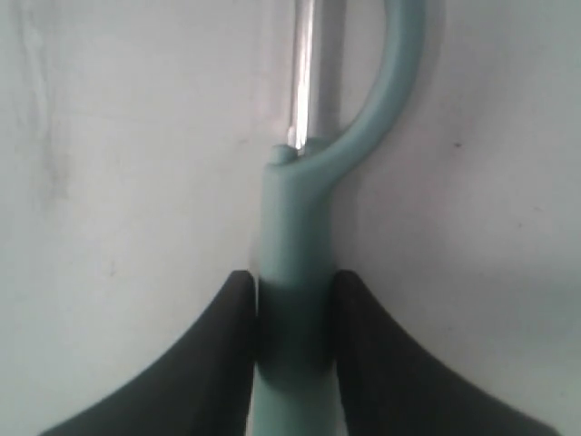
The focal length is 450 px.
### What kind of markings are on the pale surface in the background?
Small dark specks and faint smudges

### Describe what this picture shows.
Two dark gripper fingers are positioned around the teal handle of a utensil or tool with a shiny metal part, above a pale speckled surface.

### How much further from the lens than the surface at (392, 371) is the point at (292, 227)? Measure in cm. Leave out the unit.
3.5

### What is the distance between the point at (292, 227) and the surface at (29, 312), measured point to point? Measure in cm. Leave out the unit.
8.3

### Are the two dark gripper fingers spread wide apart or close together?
They are close together, on either side of the handle.

